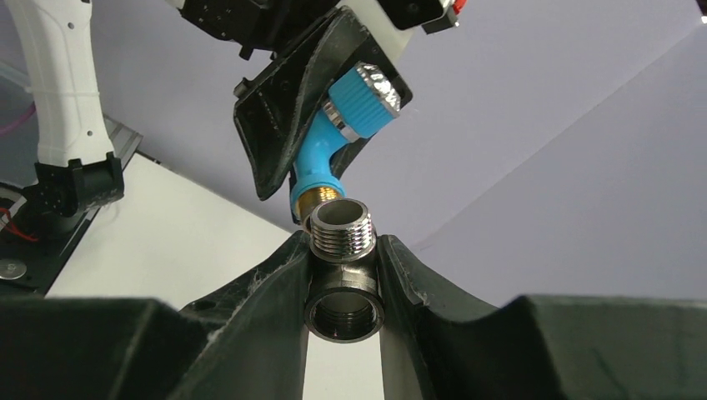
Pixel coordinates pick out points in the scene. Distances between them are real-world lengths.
Input: how far the point at 310,363 from the point at 516,159
Output: Approximately 679 millimeters.
Input: distance from camera to the point at 615,210?
Output: Roughly 687 millimeters from the viewpoint.
Input: What depth does the camera see the point at 333,246 at?
Output: Roughly 114 millimeters from the viewpoint.
Input: What is the distance between the point at 186,279 and the point at 47,147, measured point to point?
Output: Looks like 285 millimeters.
Input: Let me know the depth of the point at 510,172.
Output: Somewhere near 922 millimeters.
